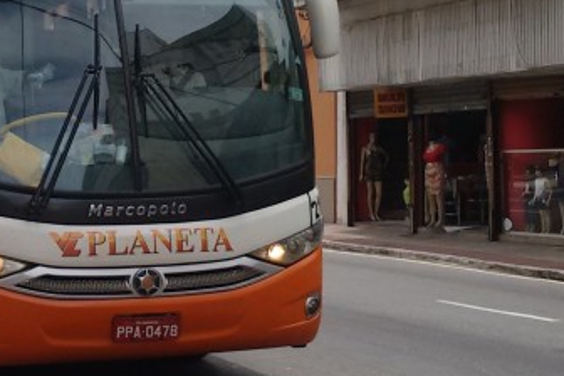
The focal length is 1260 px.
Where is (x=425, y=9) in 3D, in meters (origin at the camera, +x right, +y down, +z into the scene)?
(2.72, -3.40, 24.05)

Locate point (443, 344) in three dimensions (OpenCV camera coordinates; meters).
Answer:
(1.37, 1.33, 10.89)

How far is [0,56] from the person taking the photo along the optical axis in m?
7.11

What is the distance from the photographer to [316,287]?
7709mm

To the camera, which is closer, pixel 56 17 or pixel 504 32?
pixel 56 17

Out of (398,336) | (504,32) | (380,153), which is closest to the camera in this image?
(398,336)

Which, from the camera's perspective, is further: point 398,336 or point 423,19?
point 423,19

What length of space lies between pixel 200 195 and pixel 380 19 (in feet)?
62.5

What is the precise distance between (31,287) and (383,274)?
1160 cm

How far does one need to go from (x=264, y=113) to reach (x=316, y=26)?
0.83 metres

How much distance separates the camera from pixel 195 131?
730 centimetres

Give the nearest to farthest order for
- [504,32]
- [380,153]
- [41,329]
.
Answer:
[41,329] → [504,32] → [380,153]

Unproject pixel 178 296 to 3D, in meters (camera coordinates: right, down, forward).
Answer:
(-0.58, 0.61, 7.13)

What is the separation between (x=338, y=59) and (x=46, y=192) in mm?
21047

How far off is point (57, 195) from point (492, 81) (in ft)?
55.2

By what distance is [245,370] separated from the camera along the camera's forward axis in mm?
9354

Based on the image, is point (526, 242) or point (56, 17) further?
point (526, 242)

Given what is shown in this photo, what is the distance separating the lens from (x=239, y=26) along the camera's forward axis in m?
7.66

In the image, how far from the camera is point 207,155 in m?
7.27

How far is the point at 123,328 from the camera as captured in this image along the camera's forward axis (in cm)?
703

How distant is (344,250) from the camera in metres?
23.2

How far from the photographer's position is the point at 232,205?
727cm

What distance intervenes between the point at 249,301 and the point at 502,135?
16.3 m
